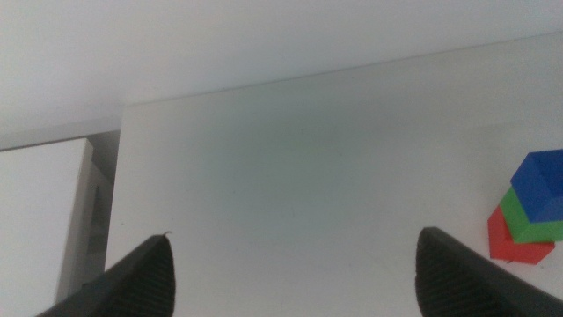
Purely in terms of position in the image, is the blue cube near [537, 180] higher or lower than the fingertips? Higher
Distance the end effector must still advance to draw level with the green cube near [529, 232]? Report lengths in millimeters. ~255mm
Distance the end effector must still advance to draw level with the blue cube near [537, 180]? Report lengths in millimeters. ~238mm
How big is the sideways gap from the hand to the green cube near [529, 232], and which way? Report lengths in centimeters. 25.0cm right
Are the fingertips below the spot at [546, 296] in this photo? No
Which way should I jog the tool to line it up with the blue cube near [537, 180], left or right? Right
